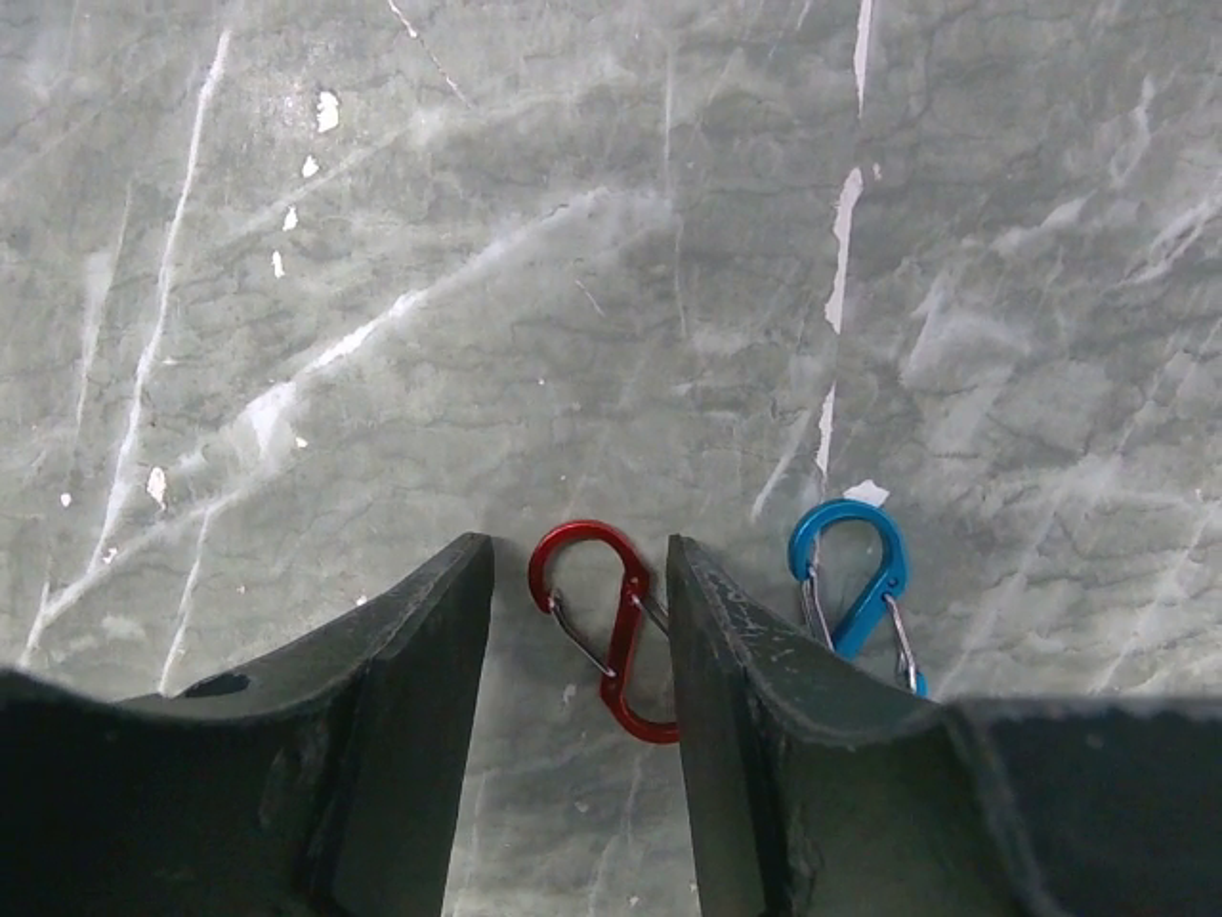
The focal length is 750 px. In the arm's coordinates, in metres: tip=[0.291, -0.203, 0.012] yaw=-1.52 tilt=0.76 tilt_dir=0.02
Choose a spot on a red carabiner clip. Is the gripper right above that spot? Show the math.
Red carabiner clip: at (587, 530)
Going straight down, the gripper lands at: (615, 553)
Error right in the image ≈ -0.006 m
Error up in the image ≈ 0.004 m
Image right, in the arm's axes = (cos(yaw), sin(yaw)) = (cos(-1.52), sin(-1.52)) = (0.051, -0.999)
Image up, in the arm's axes = (-sin(yaw), cos(yaw)) = (0.999, 0.051)
Move = error right × image right + error up × image up = -0.006 × (0.051, -0.999) + 0.004 × (0.999, 0.051) = (0.004, 0.006) m
Goal = tip + move = (0.291, -0.203) + (0.004, 0.006) = (0.295, -0.197) m
Distance to move = √(0.004² + 0.006²) = 0.007 m
Lined up (within 0.02 m)? 0.007 < 0.02, so yes
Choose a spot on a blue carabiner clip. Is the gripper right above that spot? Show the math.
Blue carabiner clip: at (888, 581)
Going straight down, the gripper lands at: (615, 553)
Error right in the image ≈ 0.054 m
Error up in the image ≈ -0.005 m
Image right, in the arm's axes = (cos(yaw), sin(yaw)) = (cos(-1.52), sin(-1.52)) = (0.051, -0.999)
Image up, in the arm's axes = (-sin(yaw), cos(yaw)) = (0.999, 0.051)
Move = error right × image right + error up × image up = 0.054 × (0.051, -0.999) + (-0.005) × (0.999, 0.051) = (-0.002, -0.054) m
Goal = tip + move = (0.291, -0.203) + (-0.002, -0.054) = (0.289, -0.257) m
Distance to move = √((-0.002)² + (-0.054)²) = 0.054 m
Lined up (within 0.02 m)? 0.054 ≥ 0.02, so no
